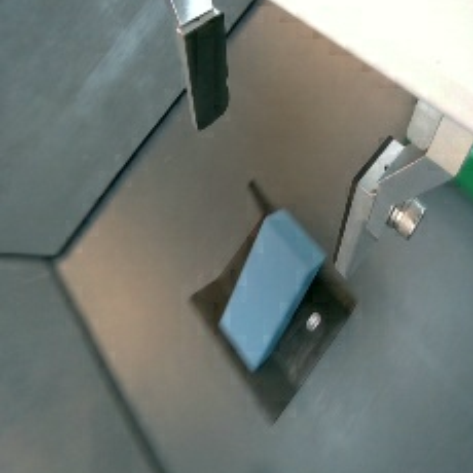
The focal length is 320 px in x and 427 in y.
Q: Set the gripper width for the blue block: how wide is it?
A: 5.4 centimeters.
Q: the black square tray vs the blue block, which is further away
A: The black square tray.
